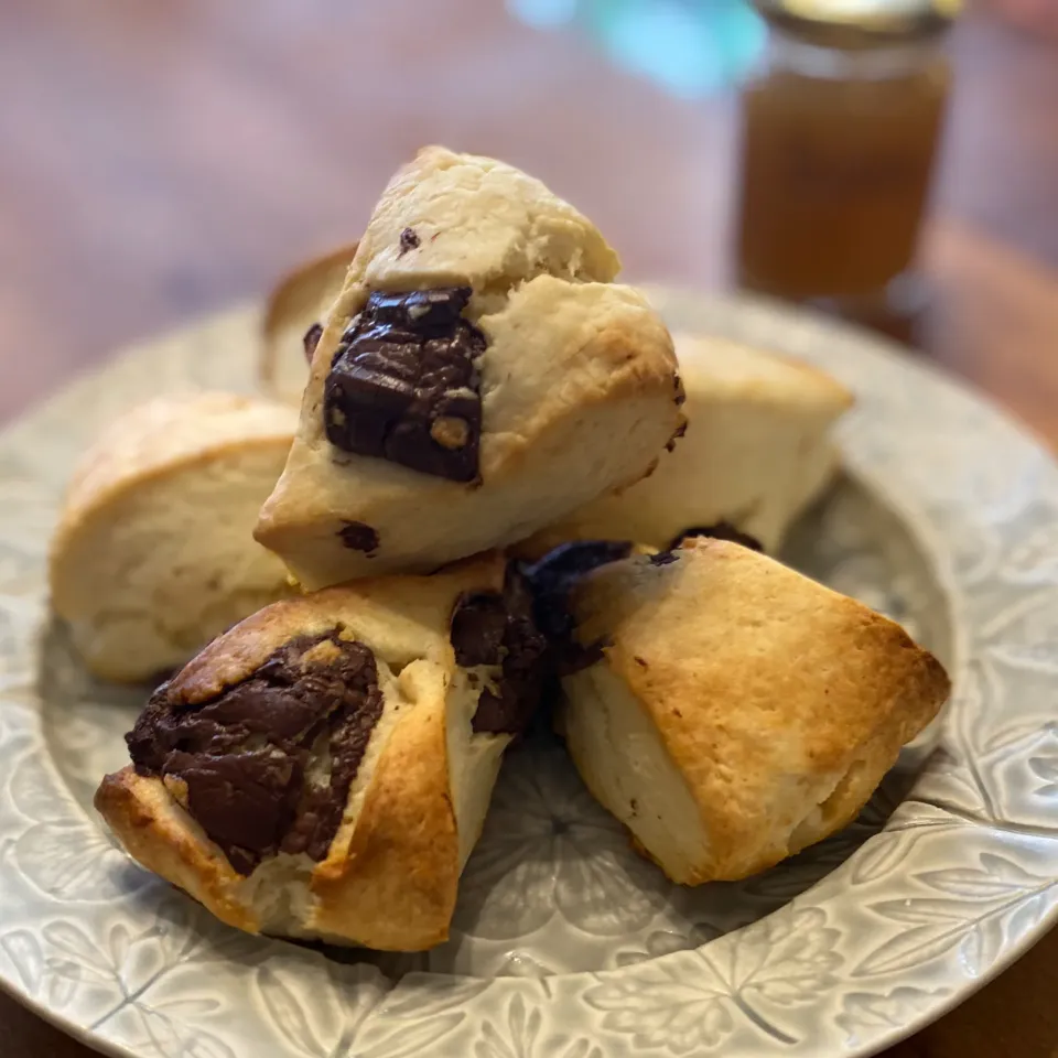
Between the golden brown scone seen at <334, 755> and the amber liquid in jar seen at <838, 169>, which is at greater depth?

the amber liquid in jar

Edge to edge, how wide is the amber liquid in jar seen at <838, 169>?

5.3 cm

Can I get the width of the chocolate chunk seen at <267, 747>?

3.2 cm

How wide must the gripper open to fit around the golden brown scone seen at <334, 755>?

6.0 cm

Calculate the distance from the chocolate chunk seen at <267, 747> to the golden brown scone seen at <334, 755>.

1.1 cm

